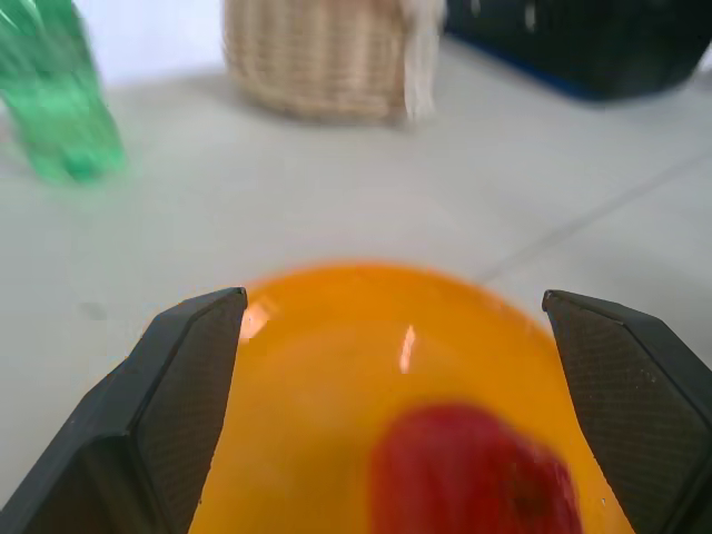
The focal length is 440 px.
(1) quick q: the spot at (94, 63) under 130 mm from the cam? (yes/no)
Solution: no
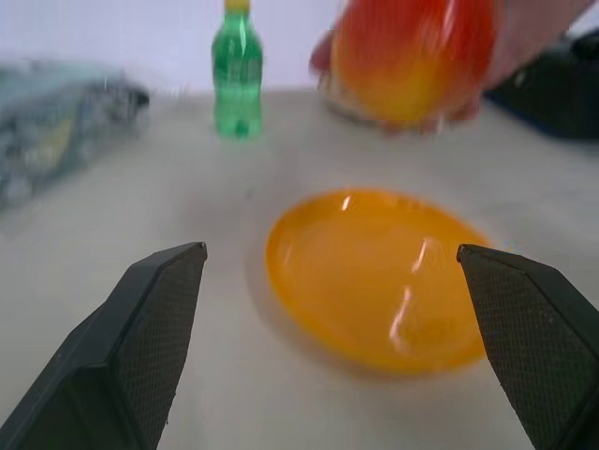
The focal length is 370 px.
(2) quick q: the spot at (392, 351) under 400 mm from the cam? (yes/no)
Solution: yes
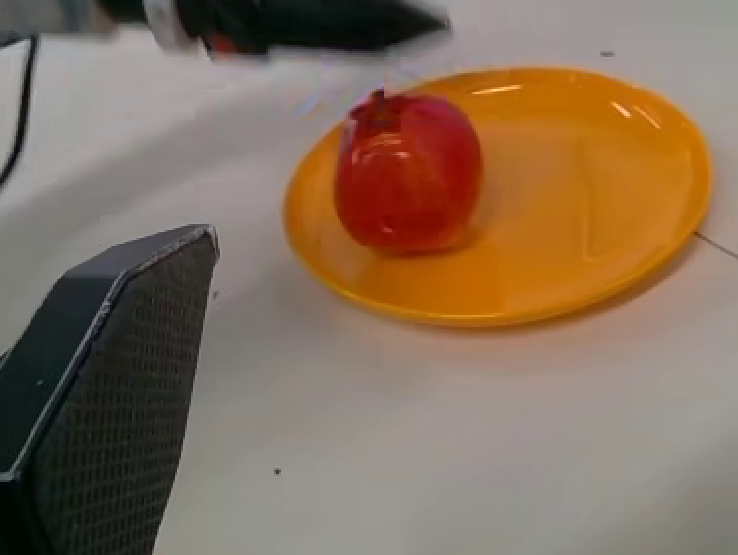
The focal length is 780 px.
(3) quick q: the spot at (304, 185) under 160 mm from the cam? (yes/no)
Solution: no
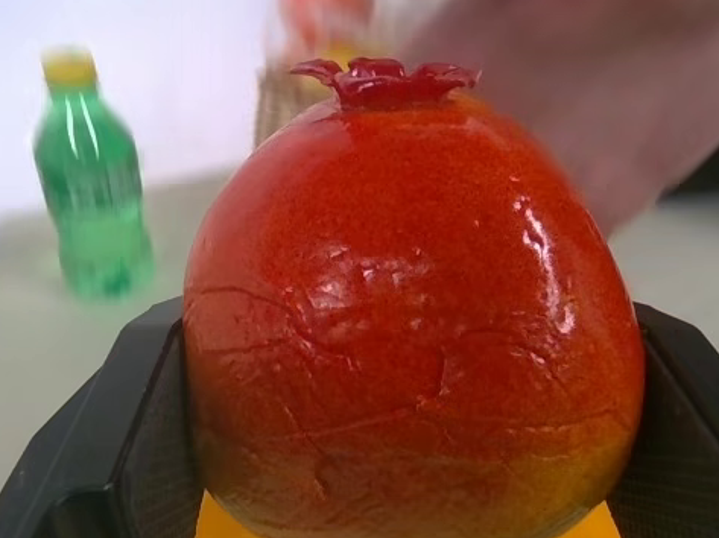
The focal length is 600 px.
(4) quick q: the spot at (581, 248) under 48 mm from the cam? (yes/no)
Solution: no
